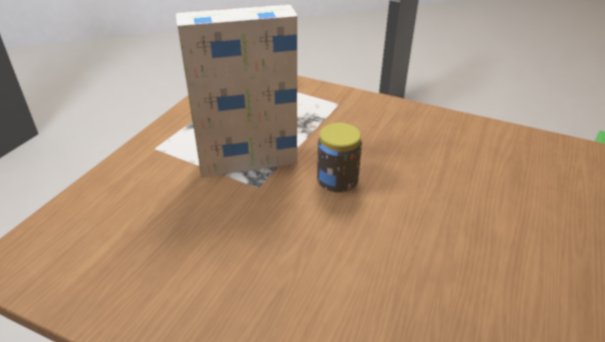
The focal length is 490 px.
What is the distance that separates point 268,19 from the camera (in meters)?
0.78

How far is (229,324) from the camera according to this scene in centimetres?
68.8

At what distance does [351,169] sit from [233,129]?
228mm

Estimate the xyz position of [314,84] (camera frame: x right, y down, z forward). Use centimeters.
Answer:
(3.1, -22.3, 123.5)

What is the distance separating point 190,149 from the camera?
101.1 centimetres

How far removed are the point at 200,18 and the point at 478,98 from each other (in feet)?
7.56

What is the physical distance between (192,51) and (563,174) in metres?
0.74

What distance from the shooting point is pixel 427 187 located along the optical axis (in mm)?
919

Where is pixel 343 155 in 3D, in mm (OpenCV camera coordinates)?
(72, -28, 847)

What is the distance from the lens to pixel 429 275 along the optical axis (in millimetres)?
756

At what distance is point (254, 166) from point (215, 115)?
141 millimetres

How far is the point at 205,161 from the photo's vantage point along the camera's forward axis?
0.92 metres

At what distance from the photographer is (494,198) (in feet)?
2.94

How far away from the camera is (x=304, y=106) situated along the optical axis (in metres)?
1.15

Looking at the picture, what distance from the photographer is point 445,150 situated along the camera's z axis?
101.5cm

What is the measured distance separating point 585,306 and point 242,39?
0.66m

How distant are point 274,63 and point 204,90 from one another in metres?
0.13

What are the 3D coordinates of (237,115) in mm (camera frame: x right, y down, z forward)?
(-118, -101, 871)
